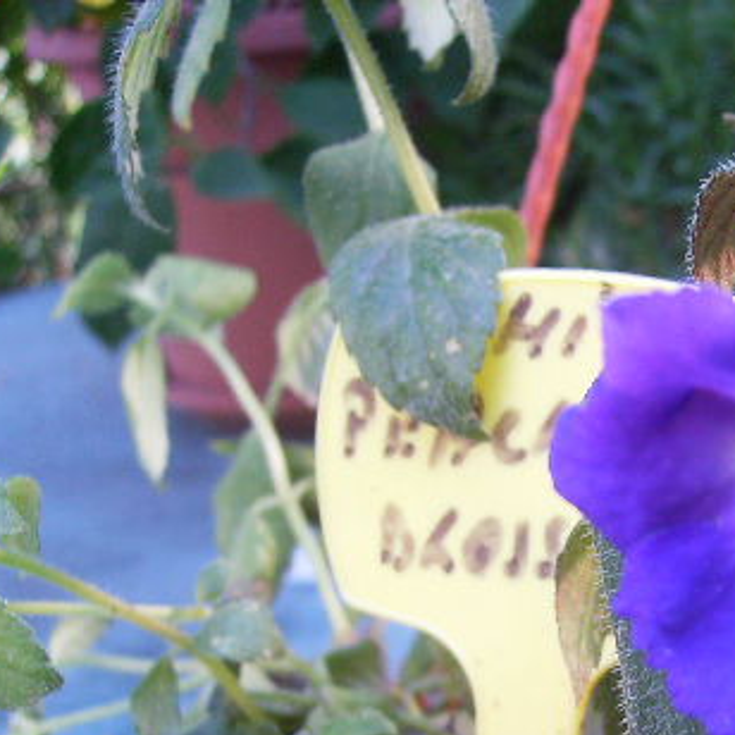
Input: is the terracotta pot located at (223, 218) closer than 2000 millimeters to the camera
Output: yep
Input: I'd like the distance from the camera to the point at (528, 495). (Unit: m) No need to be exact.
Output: 0.32
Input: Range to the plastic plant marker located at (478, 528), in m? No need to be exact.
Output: 0.32
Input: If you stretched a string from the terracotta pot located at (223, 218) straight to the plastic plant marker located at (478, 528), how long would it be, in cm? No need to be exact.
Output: 42
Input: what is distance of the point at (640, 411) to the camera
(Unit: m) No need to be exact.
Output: 0.22
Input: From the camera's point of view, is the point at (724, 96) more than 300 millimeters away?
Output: yep
